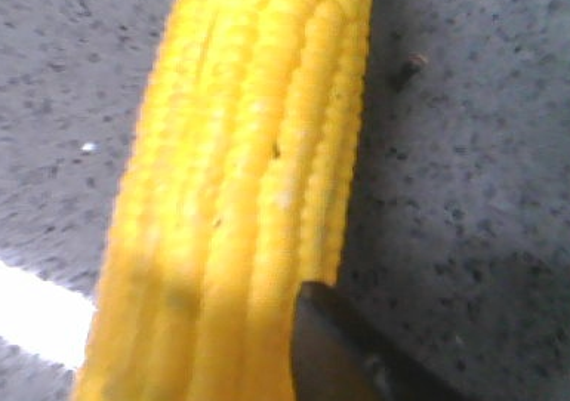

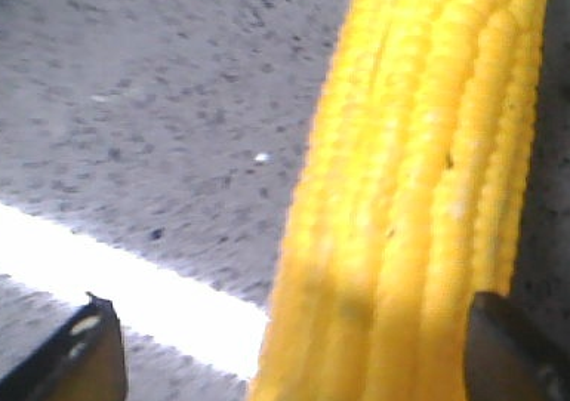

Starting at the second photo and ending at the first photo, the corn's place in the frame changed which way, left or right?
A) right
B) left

B

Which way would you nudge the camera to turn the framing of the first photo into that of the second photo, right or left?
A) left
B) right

A

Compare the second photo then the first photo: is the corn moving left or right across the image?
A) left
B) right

A

